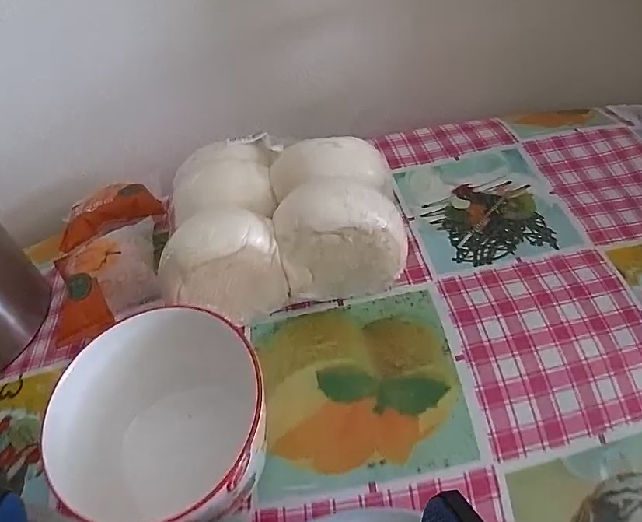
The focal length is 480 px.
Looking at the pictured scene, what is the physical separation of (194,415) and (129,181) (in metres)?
0.292

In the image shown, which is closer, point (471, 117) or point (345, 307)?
point (345, 307)

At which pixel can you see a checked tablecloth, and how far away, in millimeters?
(560, 339), 249 millimeters

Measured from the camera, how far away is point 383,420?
0.236 metres

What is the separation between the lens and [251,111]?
1.421 feet

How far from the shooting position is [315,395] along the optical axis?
0.253m

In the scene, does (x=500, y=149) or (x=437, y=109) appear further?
(x=437, y=109)

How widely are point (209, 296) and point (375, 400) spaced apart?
11.1 cm

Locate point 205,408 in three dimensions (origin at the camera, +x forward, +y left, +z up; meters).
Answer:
(0.251, 0.063, -0.082)

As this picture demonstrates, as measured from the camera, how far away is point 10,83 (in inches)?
14.11

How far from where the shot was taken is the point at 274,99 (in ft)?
1.410

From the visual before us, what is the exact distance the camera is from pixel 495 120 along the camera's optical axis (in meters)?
0.418

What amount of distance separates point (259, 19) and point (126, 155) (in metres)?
0.185

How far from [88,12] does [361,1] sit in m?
0.232

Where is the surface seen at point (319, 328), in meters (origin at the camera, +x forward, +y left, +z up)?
(0.285, 0.001, -0.040)

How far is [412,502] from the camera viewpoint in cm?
20.3

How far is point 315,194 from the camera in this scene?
26.4 cm

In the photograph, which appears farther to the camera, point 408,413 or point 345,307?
point 345,307
